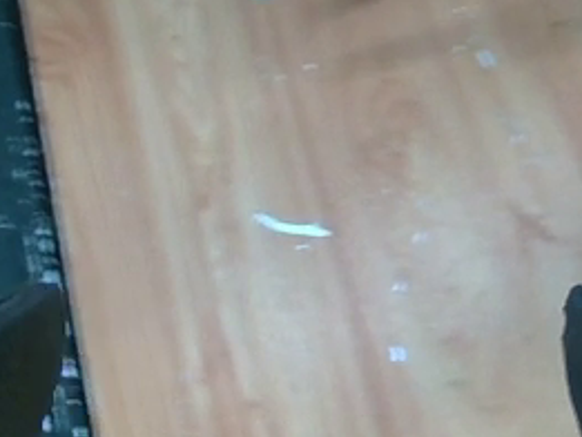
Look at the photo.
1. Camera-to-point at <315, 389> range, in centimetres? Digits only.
34.6
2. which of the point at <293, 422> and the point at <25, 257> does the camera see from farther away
point at <25, 257>
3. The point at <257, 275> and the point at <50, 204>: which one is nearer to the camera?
point at <257, 275>
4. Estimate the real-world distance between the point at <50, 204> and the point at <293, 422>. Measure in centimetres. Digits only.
16.7
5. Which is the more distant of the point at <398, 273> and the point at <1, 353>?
point at <398, 273>
